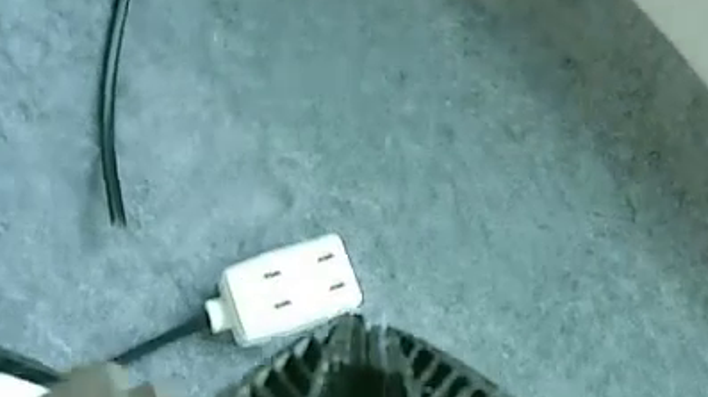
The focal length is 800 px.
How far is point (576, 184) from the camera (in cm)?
39.9
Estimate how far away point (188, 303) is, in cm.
30.4
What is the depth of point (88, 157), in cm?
30.7
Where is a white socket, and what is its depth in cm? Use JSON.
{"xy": [280, 289], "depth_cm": 30.0}
